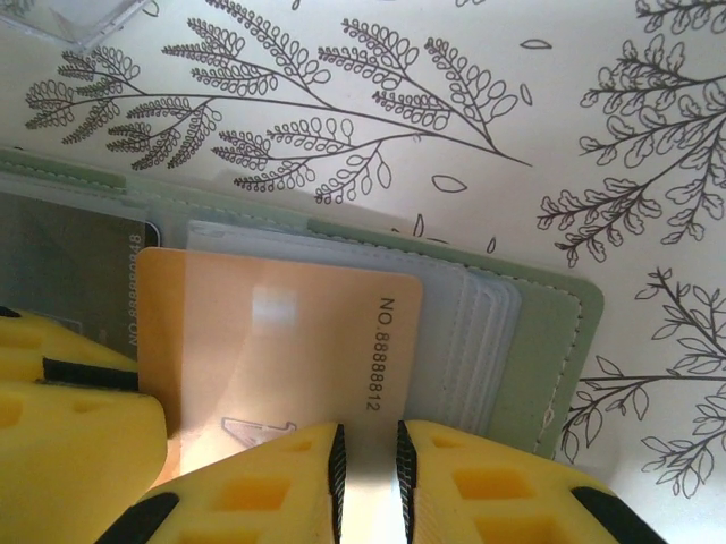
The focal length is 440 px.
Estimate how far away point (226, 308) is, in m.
0.084
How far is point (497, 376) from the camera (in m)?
0.086
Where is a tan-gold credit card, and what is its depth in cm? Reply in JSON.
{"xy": [261, 348], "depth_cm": 8.6}
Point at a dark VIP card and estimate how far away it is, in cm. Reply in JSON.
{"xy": [66, 257], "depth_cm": 10.2}
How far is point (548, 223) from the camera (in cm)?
8.2
